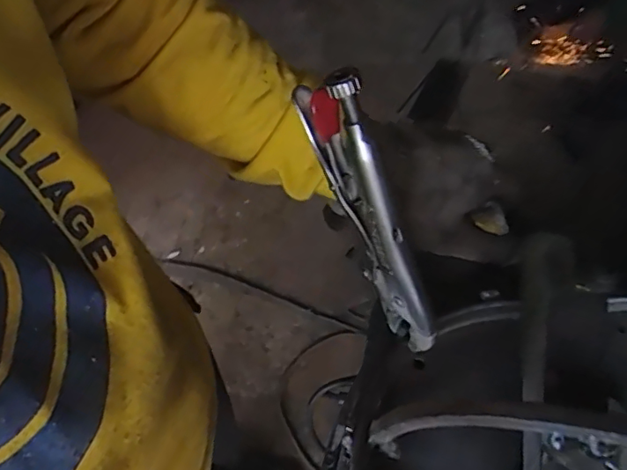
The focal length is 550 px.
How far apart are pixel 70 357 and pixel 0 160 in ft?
0.26

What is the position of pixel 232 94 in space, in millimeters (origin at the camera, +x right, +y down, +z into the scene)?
(-49, -85, 334)

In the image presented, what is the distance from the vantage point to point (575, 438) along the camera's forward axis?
23.1 cm

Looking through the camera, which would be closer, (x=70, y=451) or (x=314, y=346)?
(x=70, y=451)

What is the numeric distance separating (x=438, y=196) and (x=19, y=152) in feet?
0.81

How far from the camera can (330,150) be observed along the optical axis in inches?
10.78

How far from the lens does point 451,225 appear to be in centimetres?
36.9

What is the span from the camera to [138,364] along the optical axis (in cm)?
23.8

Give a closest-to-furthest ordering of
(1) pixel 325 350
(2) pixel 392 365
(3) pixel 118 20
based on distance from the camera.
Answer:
(3) pixel 118 20
(2) pixel 392 365
(1) pixel 325 350

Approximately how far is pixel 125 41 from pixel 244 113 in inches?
3.05

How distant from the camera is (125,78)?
32.4 centimetres

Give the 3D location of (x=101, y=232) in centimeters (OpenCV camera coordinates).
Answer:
(-9.0, -0.1, 23.7)

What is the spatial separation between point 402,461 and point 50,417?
0.20 meters

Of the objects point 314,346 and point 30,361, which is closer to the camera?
point 30,361

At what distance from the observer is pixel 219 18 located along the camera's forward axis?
0.33 meters

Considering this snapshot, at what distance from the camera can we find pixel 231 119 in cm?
34.1

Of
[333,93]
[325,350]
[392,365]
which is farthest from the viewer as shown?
[325,350]

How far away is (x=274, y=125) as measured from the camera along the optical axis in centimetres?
34.8

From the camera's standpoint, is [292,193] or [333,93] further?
[292,193]

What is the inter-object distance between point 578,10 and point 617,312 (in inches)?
59.10

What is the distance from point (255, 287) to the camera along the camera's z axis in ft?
4.42

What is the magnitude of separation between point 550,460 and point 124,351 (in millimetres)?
186

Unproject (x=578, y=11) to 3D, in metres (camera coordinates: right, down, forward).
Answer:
(0.756, -0.640, 1.572)
